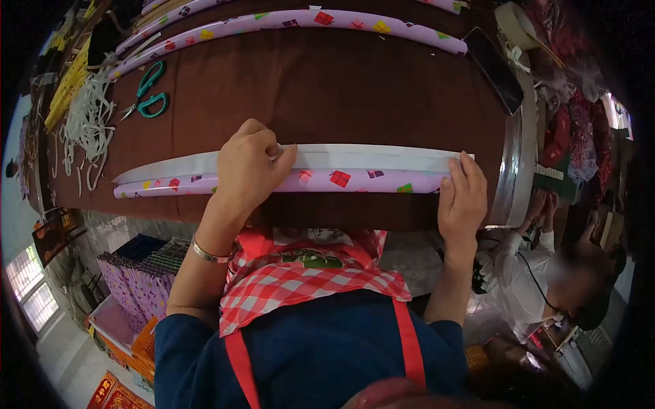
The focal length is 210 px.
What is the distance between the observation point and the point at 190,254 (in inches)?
9.09

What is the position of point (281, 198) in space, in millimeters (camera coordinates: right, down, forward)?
(-76, -19, 395)

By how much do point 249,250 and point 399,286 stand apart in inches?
10.72

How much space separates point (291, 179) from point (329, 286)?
143 millimetres

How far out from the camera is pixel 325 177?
268 mm

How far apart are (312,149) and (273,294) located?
7.57 inches

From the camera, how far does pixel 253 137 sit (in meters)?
0.22

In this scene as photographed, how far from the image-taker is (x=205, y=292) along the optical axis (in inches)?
9.38

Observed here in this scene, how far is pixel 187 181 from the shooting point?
276 millimetres

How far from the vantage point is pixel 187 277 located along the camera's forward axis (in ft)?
0.73

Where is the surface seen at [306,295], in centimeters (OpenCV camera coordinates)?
(-1.3, 7.7, 17.4)

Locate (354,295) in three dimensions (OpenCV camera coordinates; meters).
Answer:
(0.031, 0.081, 0.180)

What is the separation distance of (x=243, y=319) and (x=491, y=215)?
420 mm

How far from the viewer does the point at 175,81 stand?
0.25 metres

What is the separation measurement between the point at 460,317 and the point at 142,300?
57.14 inches

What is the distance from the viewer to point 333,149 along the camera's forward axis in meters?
0.28

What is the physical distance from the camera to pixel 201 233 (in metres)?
0.23

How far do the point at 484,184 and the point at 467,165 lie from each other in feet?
0.14
